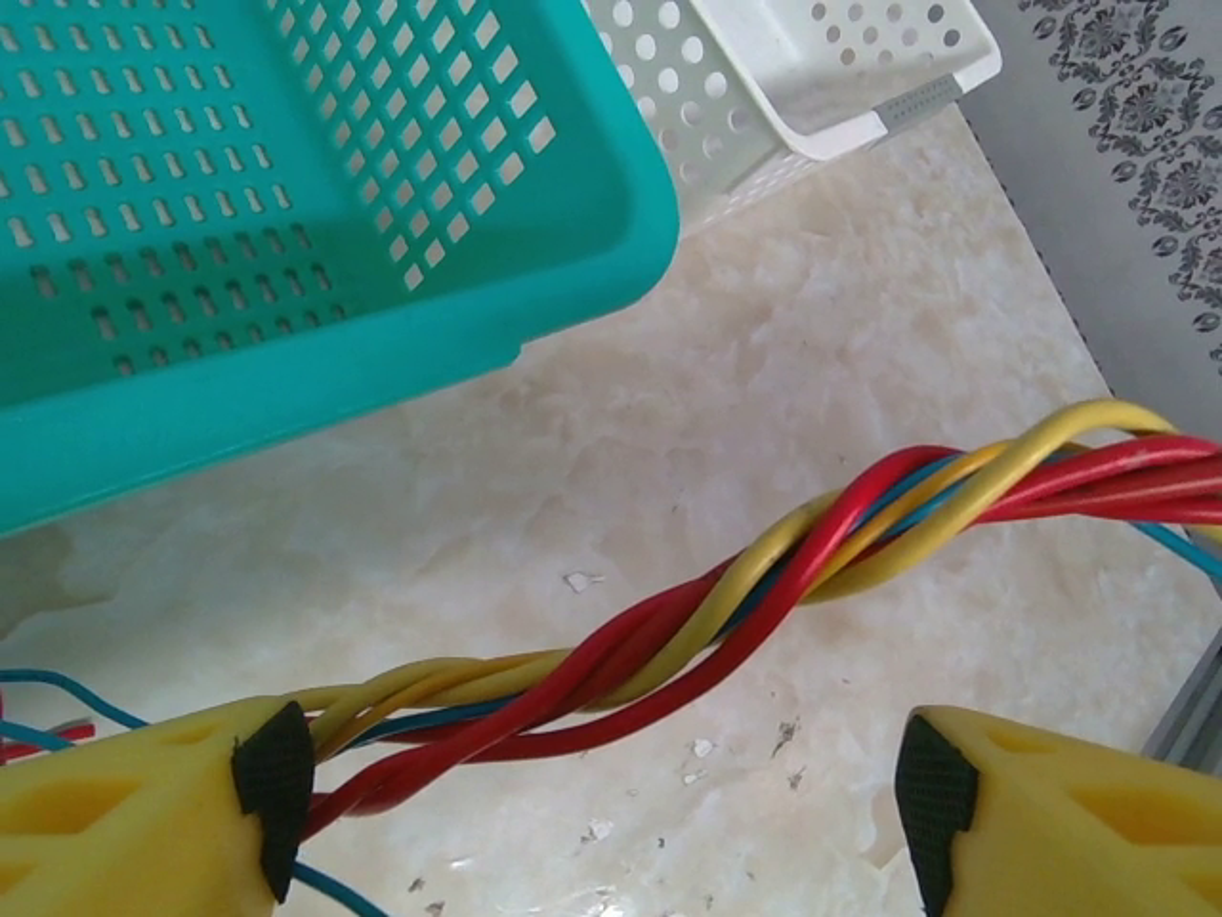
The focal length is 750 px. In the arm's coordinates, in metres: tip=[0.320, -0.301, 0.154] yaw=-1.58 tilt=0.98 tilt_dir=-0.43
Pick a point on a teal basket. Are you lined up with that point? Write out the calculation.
Teal basket: at (291, 218)
Going straight down, the gripper lands at: (604, 739)
Error right in the picture ≈ -0.038 m
Error up in the picture ≈ 0.161 m
Picture right, in the arm's axes = (cos(yaw), sin(yaw)) = (cos(-1.58), sin(-1.58)) = (-0.009, -1.000)
Picture up, in the arm's axes = (-sin(yaw), cos(yaw)) = (1.000, -0.009)
Move = error right × picture right + error up × picture up = -0.038 × (-0.009, -1.000) + 0.161 × (1.000, -0.009) = (0.161, 0.037) m
New position = tip + move = (0.320, -0.301) + (0.161, 0.037) = (0.481, -0.264) m
Distance to move = √(0.161² + 0.037²) = 0.165 m
Lined up (within 0.02 m)? 0.165 ≥ 0.02, so no
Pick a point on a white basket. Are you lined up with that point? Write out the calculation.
White basket: at (854, 81)
Going straight down, the gripper lands at: (604, 739)
Error right in the picture ≈ 0.224 m
Error up in the picture ≈ 0.356 m
Picture right, in the arm's axes = (cos(yaw), sin(yaw)) = (cos(-1.58), sin(-1.58)) = (-0.009, -1.000)
Picture up, in the arm's axes = (-sin(yaw), cos(yaw)) = (1.000, -0.009)
Move = error right × picture right + error up × picture up = 0.224 × (-0.009, -1.000) + 0.356 × (1.000, -0.009) = (0.354, -0.227) m
New position = tip + move = (0.320, -0.301) + (0.354, -0.227) = (0.674, -0.528) m
Distance to move = √(0.354² + (-0.227)²) = 0.421 m
Lined up (within 0.02 m)? 0.421 ≥ 0.02, so no
